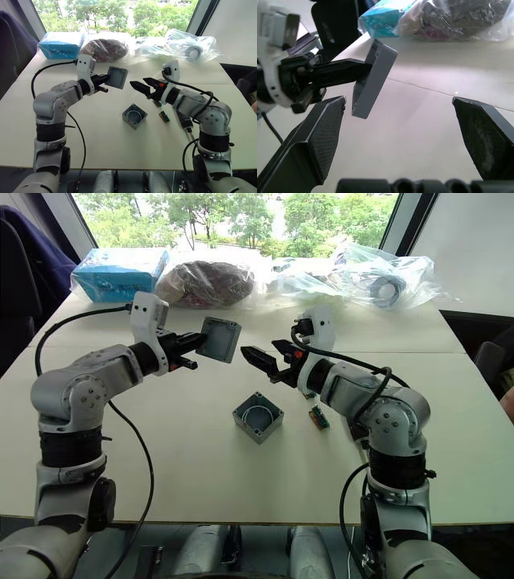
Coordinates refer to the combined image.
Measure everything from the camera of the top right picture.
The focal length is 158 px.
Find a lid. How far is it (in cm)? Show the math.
Location: (376, 78)
Edge pixels: (352, 115), (386, 45)
Size in pixels = sqrt((386 - 352)^2 + (115 - 45)^2) = 78 px
Real size: about 9.1 cm
Distance = focal length * real size / size in pixels = 158 * 9.1 / 78 = 18.4 cm
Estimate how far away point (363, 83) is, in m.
0.182
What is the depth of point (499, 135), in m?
0.061
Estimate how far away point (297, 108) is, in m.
0.162
